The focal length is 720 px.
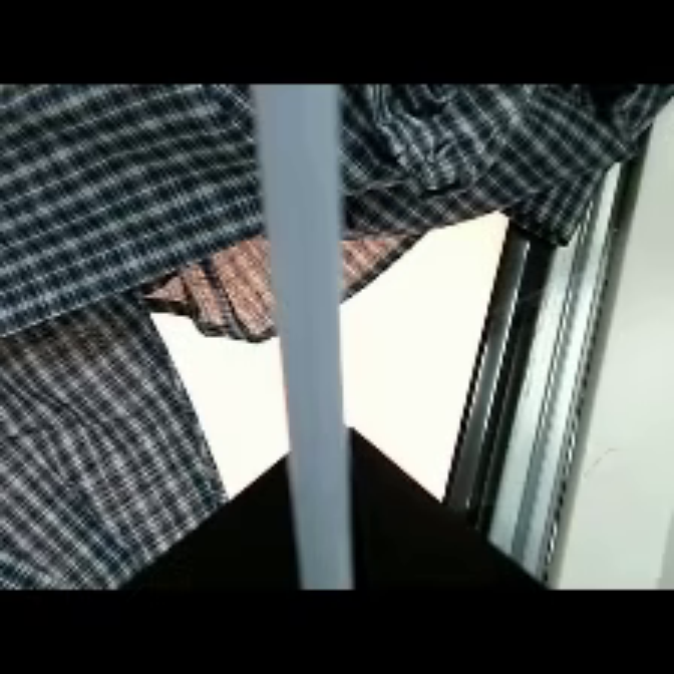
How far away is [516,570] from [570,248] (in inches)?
14.89

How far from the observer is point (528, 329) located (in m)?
0.449

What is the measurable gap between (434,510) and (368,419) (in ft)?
1.011

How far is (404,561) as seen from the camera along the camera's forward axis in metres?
0.121

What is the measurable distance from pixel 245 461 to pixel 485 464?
146 millimetres

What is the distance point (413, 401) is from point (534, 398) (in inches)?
2.94

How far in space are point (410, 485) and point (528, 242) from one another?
13.70 inches

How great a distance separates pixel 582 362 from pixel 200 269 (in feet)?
0.786

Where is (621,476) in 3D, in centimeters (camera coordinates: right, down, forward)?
(18.3, 7.7, 43.2)

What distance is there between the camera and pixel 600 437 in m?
0.435

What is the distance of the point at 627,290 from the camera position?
0.442 metres

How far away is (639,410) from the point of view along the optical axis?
43.5cm

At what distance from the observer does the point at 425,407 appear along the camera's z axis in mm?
443

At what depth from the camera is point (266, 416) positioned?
0.433 meters

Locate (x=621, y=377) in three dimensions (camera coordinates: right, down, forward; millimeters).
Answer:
(186, 18, 437)

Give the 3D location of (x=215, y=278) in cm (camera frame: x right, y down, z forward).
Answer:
(-6.0, -4.3, 43.7)

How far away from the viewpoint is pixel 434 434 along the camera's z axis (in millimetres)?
441

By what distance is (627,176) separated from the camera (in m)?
0.451
